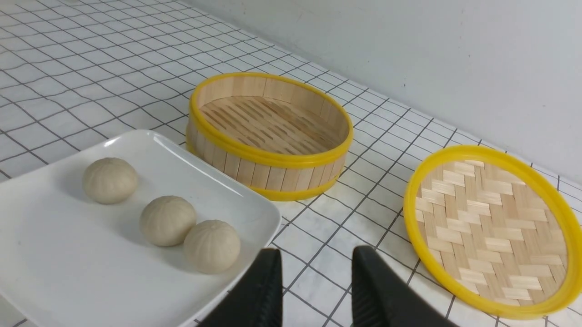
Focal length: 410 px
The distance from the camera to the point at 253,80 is 24.9 inches.
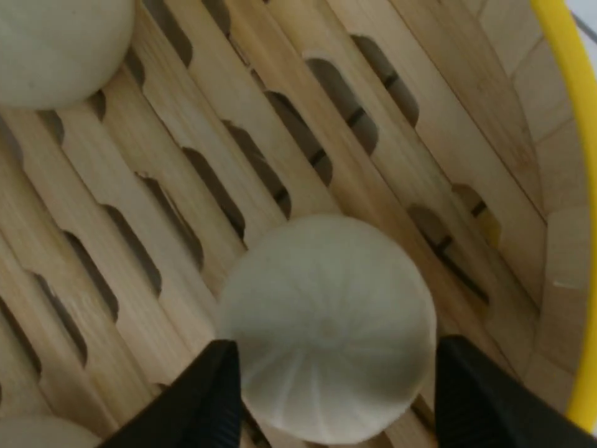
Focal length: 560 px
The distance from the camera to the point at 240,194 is 6.2 inches.
